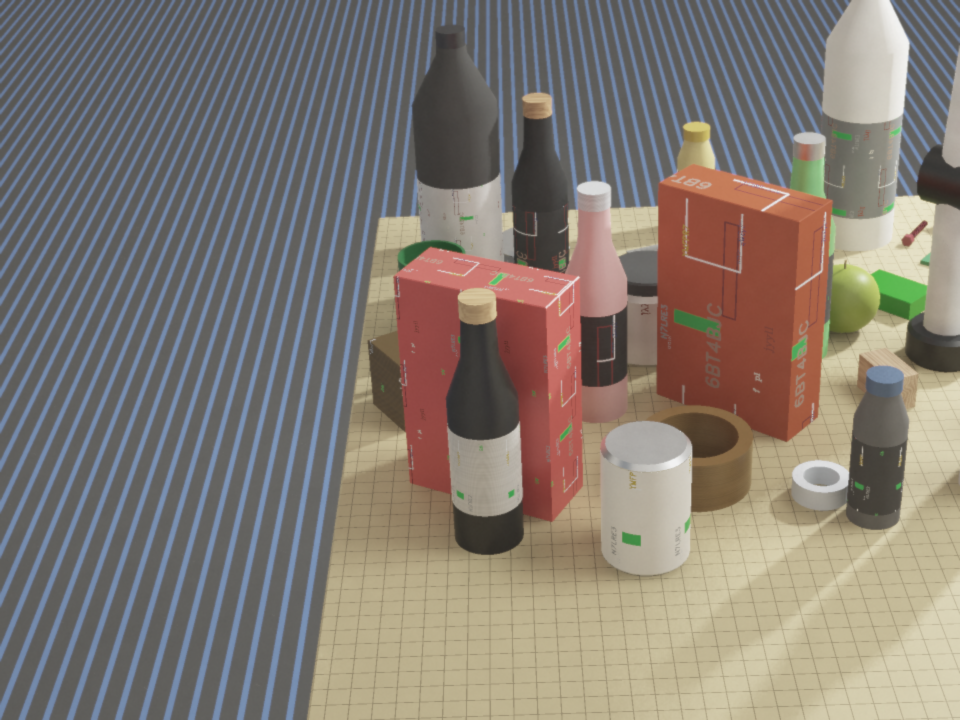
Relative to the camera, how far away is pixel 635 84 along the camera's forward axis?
4.566 m

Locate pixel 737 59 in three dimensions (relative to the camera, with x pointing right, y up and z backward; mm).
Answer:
(753, 879, -4710)

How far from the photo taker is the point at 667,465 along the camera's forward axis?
1.277m

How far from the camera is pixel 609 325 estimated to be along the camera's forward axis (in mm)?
1493

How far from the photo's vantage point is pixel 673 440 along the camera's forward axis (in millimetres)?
1305

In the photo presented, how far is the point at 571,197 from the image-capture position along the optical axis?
3.897 meters

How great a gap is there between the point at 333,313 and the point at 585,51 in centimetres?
175.3

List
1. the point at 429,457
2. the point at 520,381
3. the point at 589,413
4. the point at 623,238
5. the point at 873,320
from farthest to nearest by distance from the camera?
the point at 623,238 → the point at 873,320 → the point at 589,413 → the point at 429,457 → the point at 520,381

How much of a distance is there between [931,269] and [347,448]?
594 mm

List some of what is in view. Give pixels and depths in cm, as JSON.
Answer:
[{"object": "bottle", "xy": [600, 308], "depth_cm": 148.2}]

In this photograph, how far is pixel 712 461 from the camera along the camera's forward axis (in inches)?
54.65

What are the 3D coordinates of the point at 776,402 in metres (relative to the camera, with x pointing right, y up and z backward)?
(0.273, -0.039, -1.485)

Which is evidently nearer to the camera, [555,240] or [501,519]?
[501,519]

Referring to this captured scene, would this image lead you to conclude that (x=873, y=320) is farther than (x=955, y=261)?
Yes

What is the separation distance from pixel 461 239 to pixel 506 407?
16.43 inches

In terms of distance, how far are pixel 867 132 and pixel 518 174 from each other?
397 millimetres

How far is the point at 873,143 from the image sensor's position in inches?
69.94

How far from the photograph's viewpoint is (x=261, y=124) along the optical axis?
442.6 cm
